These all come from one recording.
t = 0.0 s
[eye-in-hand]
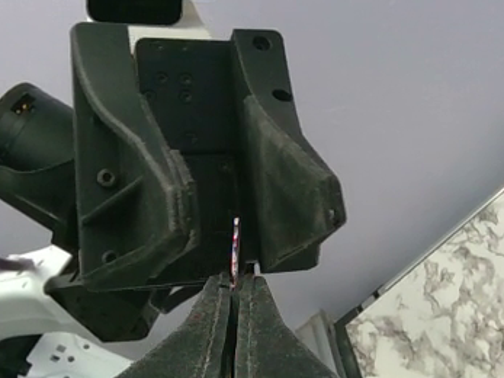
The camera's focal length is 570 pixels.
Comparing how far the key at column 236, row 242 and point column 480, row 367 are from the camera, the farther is point column 480, row 367.
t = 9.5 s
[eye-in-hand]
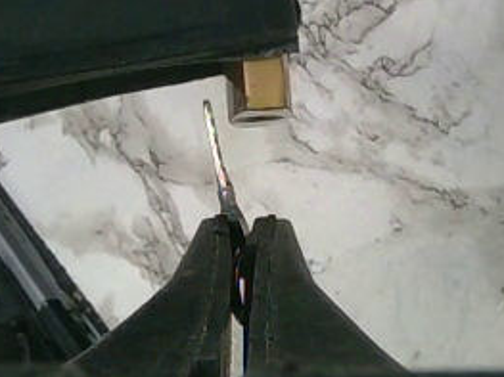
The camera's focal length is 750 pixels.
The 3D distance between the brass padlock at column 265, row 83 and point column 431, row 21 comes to 162 mm.
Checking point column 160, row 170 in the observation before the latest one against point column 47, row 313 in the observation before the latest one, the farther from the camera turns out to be point column 47, row 313 in the observation before the latest one.
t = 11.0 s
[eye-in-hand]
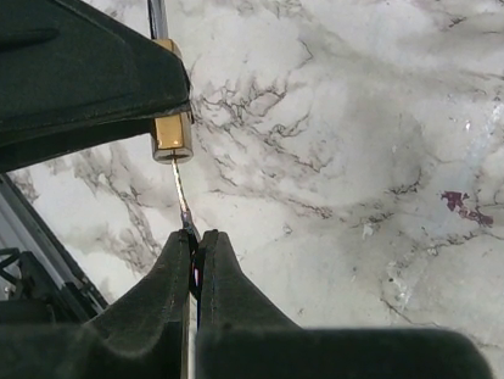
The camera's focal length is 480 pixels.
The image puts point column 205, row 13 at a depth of 356 mm.
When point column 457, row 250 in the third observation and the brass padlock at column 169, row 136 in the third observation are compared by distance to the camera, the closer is the brass padlock at column 169, row 136 in the third observation.
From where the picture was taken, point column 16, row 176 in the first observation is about 289 mm away.
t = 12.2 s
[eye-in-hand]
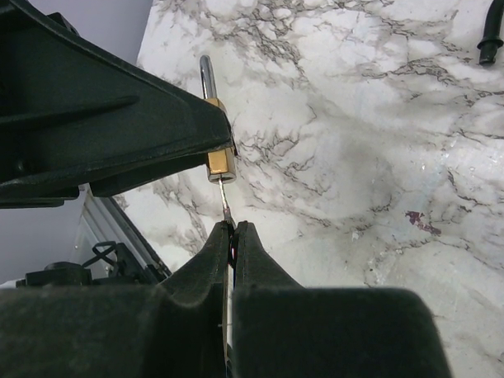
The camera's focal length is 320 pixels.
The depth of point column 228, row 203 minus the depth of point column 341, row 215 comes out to 96 mm.
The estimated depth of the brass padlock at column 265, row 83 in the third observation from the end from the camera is 133 mm.
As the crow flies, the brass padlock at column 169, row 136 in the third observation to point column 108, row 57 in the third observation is 26 mm.
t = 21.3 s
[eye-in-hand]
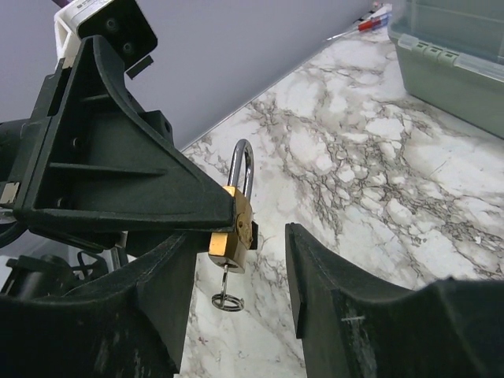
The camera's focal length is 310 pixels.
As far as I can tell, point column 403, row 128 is 445 mm from the camera.
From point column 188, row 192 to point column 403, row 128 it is 410 mm.
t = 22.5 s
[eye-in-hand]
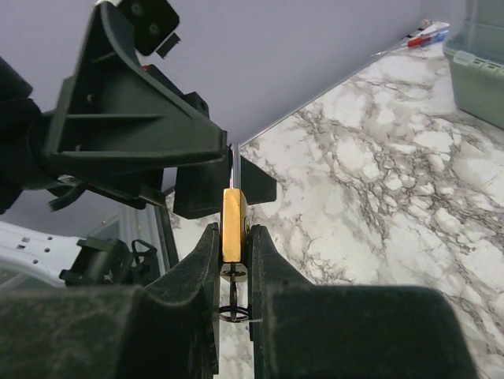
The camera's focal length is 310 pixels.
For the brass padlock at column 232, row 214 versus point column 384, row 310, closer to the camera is point column 384, row 310.
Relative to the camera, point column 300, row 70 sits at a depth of 681 mm.
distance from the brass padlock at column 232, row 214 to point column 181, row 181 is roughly 103 mm
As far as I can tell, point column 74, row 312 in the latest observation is 32 mm from the camera.
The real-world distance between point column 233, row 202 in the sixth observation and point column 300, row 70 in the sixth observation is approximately 630 mm.
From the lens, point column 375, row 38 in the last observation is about 701 mm away.
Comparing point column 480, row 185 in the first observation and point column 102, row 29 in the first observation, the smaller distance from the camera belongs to point column 102, row 29 in the first observation.
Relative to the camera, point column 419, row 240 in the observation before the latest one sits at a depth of 346 mm.
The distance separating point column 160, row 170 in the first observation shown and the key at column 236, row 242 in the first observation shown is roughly 72 mm.
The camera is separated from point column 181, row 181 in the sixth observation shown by 214 mm.
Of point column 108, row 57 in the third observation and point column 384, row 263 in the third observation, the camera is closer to point column 108, row 57 in the third observation.
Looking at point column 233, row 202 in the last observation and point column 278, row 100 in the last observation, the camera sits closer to point column 233, row 202 in the last observation.
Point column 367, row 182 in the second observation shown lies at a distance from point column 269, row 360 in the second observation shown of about 221 mm.
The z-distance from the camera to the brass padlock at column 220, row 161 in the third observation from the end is 127 mm.
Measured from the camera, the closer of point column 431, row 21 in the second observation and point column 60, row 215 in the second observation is point column 431, row 21 in the second observation.
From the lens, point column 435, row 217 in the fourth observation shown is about 215 mm away.
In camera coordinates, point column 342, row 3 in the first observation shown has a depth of 654 mm.
